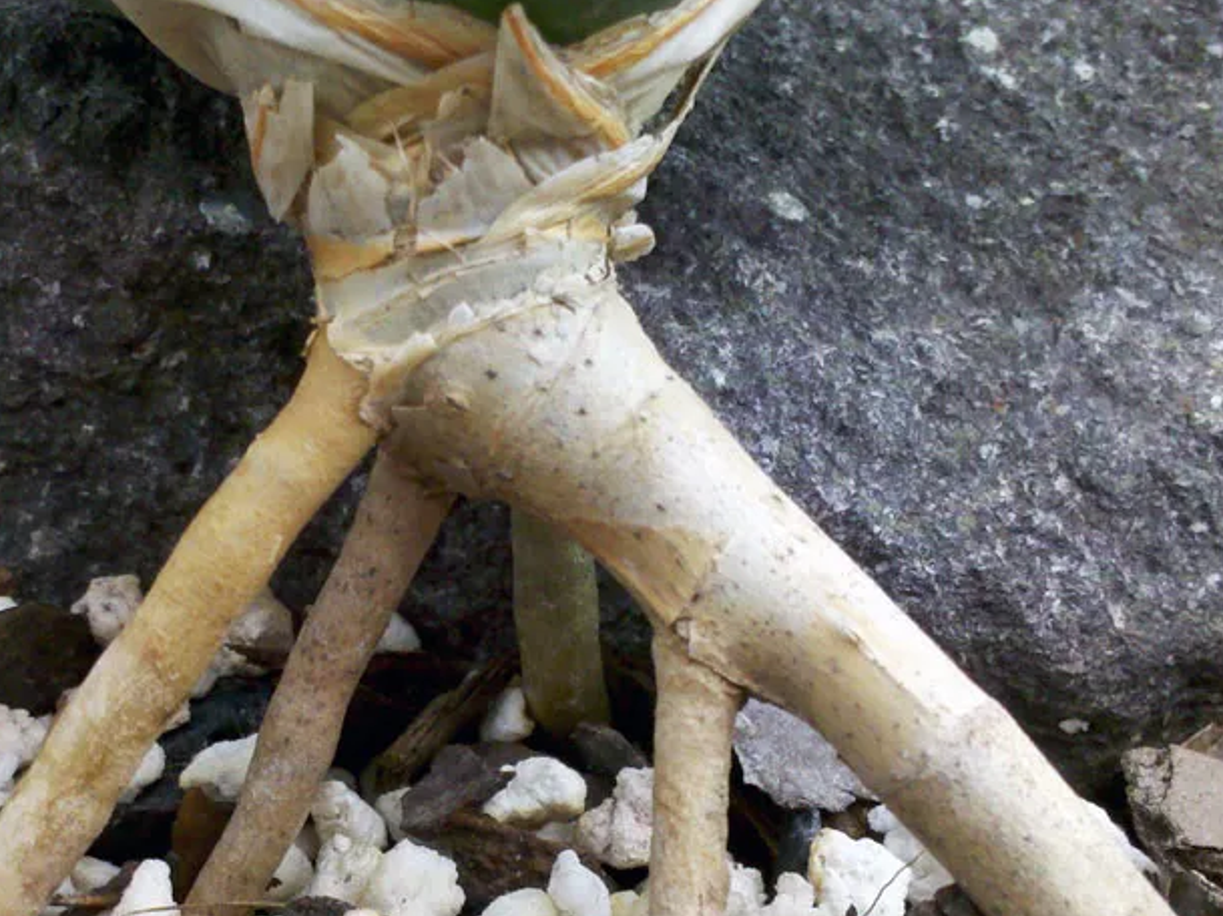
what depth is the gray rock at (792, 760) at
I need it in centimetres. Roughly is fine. 21
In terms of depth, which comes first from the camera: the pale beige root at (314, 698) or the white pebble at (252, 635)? pale beige root
